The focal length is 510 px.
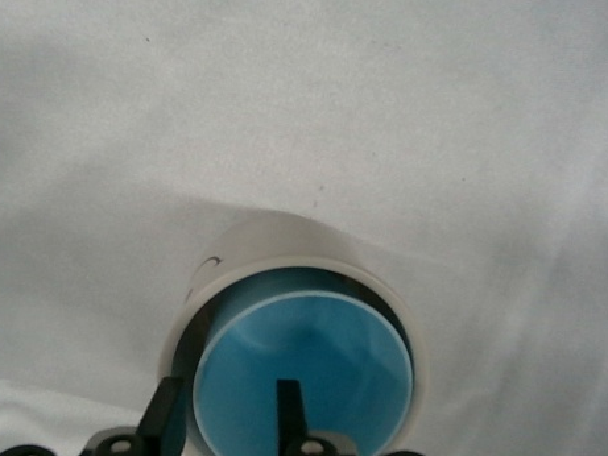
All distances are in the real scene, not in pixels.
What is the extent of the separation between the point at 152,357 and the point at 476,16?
226 mm

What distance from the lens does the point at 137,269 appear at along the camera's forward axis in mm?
245

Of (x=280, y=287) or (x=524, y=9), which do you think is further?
(x=524, y=9)

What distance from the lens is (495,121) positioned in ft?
0.819

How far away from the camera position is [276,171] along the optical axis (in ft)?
0.795

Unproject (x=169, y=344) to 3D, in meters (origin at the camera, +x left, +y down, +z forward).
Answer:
(0.045, 0.039, 0.169)

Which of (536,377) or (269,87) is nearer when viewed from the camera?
(269,87)

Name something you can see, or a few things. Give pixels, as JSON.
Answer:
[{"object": "white mug", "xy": [290, 244]}, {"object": "blue cup", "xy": [309, 389]}]

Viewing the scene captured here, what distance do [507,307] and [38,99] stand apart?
0.825 feet

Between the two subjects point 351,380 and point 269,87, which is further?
point 269,87

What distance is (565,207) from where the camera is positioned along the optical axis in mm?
264

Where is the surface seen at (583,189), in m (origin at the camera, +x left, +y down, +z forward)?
(-0.137, -0.019, 0.263)

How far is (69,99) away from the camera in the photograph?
0.732 ft

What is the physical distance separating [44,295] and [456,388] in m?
0.220

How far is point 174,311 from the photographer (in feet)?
0.829

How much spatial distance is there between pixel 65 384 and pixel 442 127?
9.00 inches

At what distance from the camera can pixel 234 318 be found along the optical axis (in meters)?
0.163

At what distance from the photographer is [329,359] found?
223 millimetres
